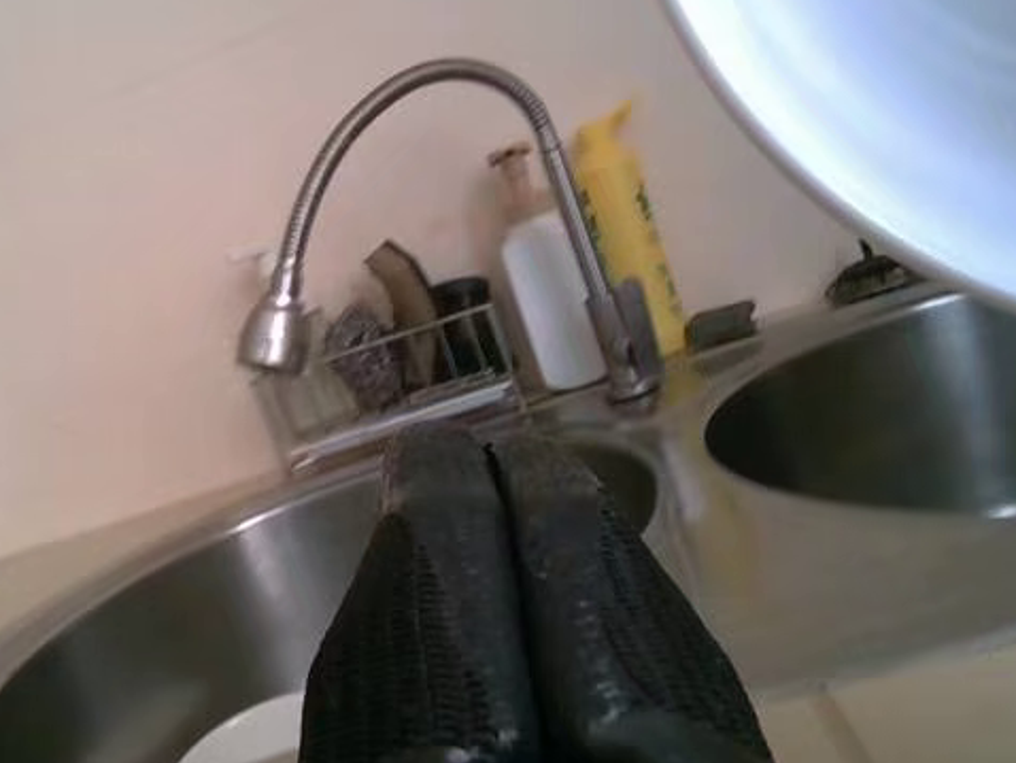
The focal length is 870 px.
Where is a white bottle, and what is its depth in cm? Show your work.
Location: (547, 287)
Endpoints: (501, 152), (579, 386)
Size in the image = sqrt((579 - 501)^2 + (386 - 152)^2) = 247 px
Real size ≈ 18.5 cm
Distance = focal length * real size / size in the image = 870 * 18.5 / 247 = 65.2 cm
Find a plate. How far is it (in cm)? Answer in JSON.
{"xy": [898, 20], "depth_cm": 14.4}
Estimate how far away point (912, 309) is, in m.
0.58
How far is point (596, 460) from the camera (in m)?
0.53
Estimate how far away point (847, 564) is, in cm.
27.8
